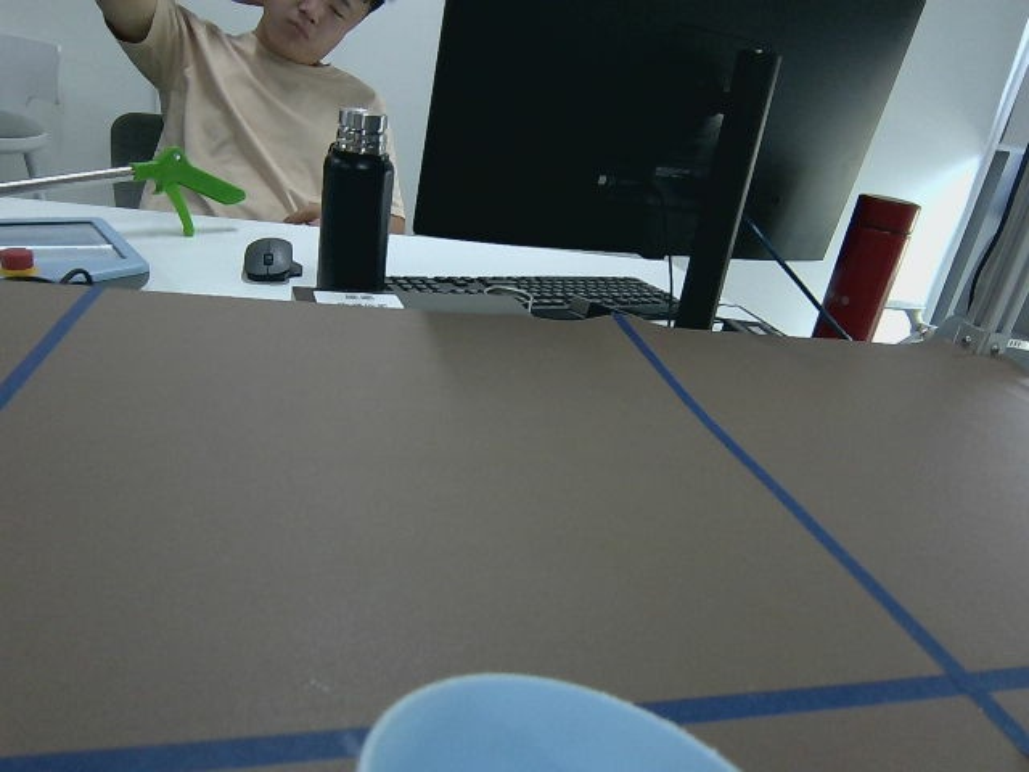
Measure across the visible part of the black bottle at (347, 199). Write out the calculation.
Real size ~ 6.8 cm
Endpoints: (322, 197), (391, 203)
Apparent size = sqrt((391 - 322)**2 + (203 - 197)**2) = 69 px
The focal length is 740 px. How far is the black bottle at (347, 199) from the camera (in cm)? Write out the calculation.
Distance from the camera = focal length * real size / apparent size = 740 * 6.8 / 69 = 72.9 cm
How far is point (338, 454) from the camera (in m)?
0.38
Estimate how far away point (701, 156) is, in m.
0.75
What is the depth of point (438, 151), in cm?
65.7
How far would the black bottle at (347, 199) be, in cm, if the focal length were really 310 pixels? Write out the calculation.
Distance from the camera = focal length * real size / apparent size = 310 * 6.8 / 69 = 30.6 cm
